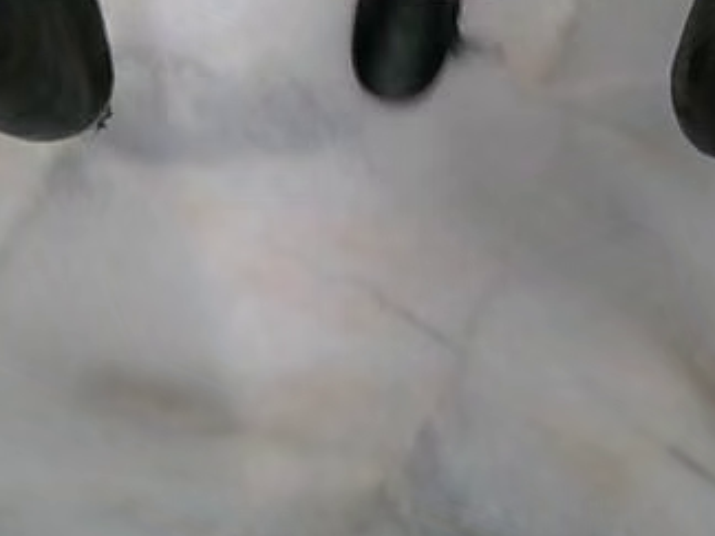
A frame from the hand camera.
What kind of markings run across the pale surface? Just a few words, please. Faint grey and tan veins
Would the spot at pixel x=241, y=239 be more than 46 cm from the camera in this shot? yes
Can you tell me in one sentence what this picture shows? It's a slightly blurry close view of a pale, marble-like surface with faint veins, with three dark, rounded shapes poking in along the top edge.
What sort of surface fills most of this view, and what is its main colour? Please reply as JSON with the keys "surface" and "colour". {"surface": "marble-like stone", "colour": "pale grey"}
